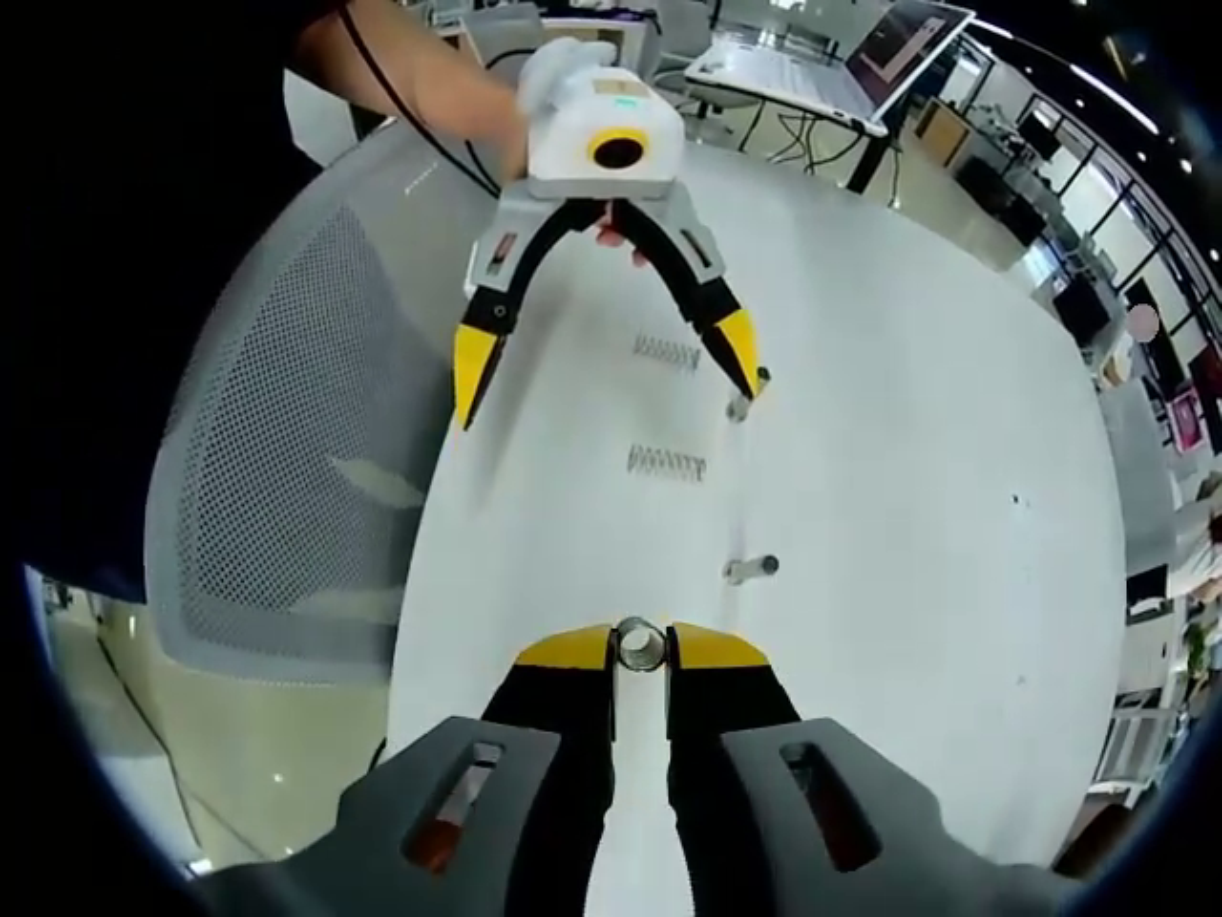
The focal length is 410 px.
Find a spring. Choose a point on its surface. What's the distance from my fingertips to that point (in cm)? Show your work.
Where the fingertips would meet: at (640, 635), depth ≈ 12.5 cm
Spring: at (659, 463), depth ≈ 28.0 cm
Ahead = object depth - fingertip depth = 28.0 - 12.5 = 15.5 cm
Right of the fingertips ≈ 1.8 cm
Down from the fingertips ≈ -5.3 cm
Straight-line distance = √(ahead² + right² + down²) = √(15.5² + 1.8² + (-5.3)²) = 16.5 cm
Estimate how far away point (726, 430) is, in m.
0.295
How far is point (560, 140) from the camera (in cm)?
13.3
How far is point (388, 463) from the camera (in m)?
0.259
